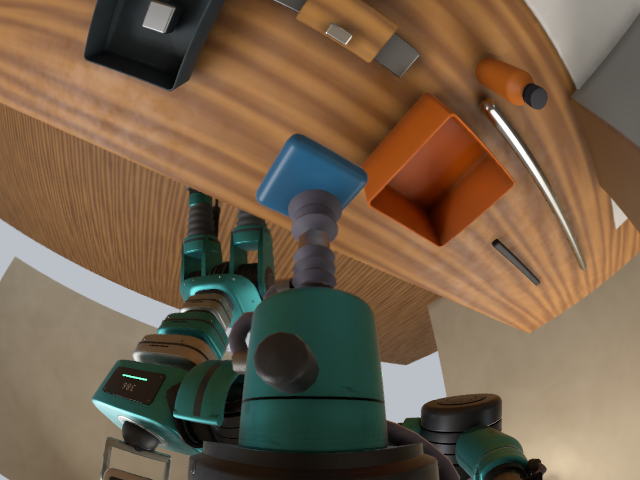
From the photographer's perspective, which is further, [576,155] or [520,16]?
[576,155]

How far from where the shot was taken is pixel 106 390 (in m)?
0.32

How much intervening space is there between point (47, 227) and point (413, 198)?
2.89m

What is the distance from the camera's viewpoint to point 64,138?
3.444ft

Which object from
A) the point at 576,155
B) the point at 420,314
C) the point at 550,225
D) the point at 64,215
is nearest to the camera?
the point at 576,155

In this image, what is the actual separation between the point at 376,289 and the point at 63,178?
2.54 metres

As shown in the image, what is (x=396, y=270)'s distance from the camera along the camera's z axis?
609mm

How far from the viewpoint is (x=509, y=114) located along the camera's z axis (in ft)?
1.07

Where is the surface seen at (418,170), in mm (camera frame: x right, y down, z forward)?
(156, -110, 400)

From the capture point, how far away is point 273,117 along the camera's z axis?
13.97 inches

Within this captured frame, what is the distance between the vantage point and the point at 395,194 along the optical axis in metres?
0.42

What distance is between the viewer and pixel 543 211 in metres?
0.47

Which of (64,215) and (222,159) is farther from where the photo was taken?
(64,215)

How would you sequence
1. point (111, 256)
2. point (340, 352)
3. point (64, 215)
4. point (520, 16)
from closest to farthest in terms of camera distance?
point (340, 352) < point (520, 16) < point (64, 215) < point (111, 256)

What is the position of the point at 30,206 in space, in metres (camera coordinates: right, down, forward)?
(-2.558, -0.296, 1.387)

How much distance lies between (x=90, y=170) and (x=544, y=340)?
10.258 feet

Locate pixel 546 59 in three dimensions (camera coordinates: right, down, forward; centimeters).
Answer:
(35.2, -28.0, 24.6)

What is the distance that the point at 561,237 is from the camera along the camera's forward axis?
0.53 meters

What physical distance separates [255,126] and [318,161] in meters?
0.31

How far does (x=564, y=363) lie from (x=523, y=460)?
1.80 m

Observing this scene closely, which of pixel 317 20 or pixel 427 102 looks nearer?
pixel 317 20

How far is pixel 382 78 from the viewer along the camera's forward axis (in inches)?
12.27

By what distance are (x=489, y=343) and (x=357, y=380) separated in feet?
7.01
